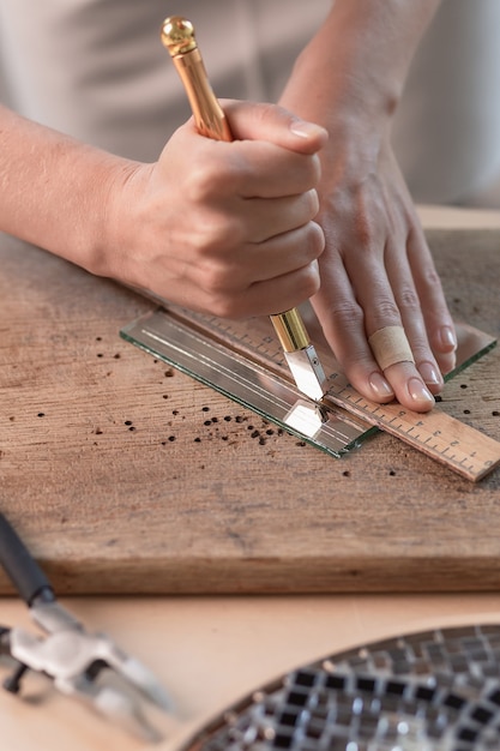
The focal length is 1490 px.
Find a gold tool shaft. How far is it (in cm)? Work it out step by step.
Position in the image: (220, 131)
Endpoints: (173, 16), (317, 397)
Apparent size = sqrt((317 - 173)^2 + (397 - 16)^2) = 407 px
Actual size ≈ 16.2 cm
Depth = focal length * actual size / apparent size = 1490 * 16.2 / 407 = 59.3 cm
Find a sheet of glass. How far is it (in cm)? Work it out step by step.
Position in the image: (264, 367)
Endpoints: (124, 335), (458, 371)
Apparent size = sqrt((458 - 124)^2 + (371 - 335)^2) = 336 px
Actual size ≈ 15.5 cm
Depth = focal length * actual size / apparent size = 1490 * 15.5 / 336 = 68.7 cm
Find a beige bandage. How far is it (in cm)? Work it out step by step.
Position in the image: (390, 347)
Endpoints: (372, 334), (414, 361)
Apparent size = sqrt((414 - 372)^2 + (361 - 334)^2) = 50 px
Actual size ≈ 2.3 cm
Depth = focal length * actual size / apparent size = 1490 * 2.3 / 50 = 68.5 cm
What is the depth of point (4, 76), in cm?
90.6
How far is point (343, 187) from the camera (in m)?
0.717
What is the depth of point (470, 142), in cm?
89.8
